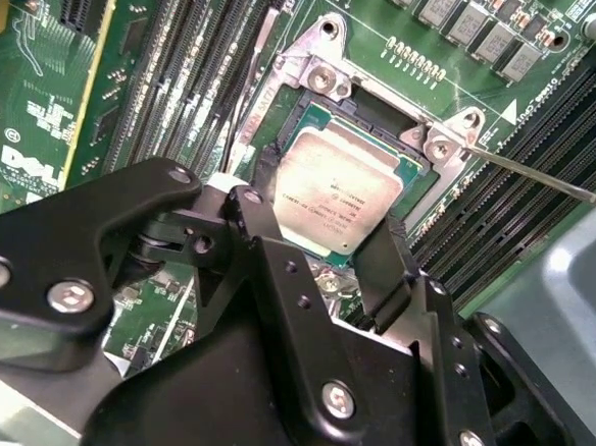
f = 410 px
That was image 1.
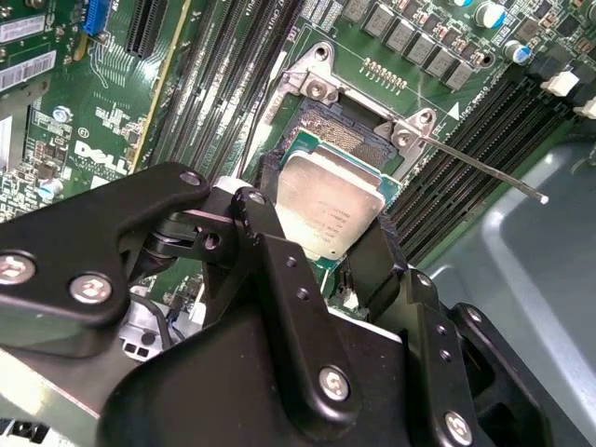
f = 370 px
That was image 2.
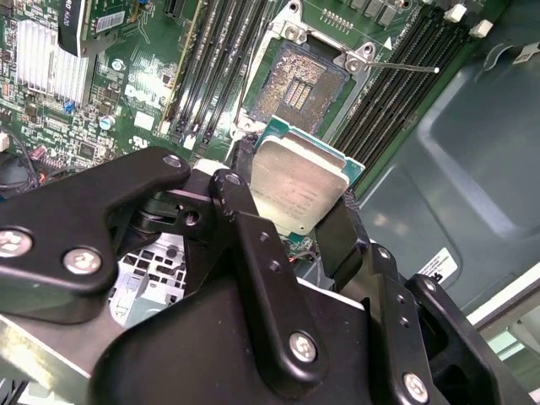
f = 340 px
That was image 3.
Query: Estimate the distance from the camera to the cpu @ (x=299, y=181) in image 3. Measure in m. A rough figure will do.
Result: 0.15 meters
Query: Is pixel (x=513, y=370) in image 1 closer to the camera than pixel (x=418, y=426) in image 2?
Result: No
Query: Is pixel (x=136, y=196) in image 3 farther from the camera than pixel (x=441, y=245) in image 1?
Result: No
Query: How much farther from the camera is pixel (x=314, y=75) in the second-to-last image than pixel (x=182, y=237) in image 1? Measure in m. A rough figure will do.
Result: 0.05 meters
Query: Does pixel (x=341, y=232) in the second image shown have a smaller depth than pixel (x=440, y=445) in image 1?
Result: No
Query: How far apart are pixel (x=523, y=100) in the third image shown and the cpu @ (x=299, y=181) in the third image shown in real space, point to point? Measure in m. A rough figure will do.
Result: 0.13 meters
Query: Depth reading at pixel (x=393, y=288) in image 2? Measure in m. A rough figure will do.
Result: 0.12 meters
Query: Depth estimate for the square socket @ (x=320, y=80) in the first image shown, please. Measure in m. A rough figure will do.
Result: 0.13 meters
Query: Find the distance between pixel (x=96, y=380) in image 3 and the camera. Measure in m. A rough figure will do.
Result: 0.05 meters
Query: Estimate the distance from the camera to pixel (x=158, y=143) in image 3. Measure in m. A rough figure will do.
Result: 0.26 meters
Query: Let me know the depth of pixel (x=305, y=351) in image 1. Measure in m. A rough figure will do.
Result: 0.07 meters
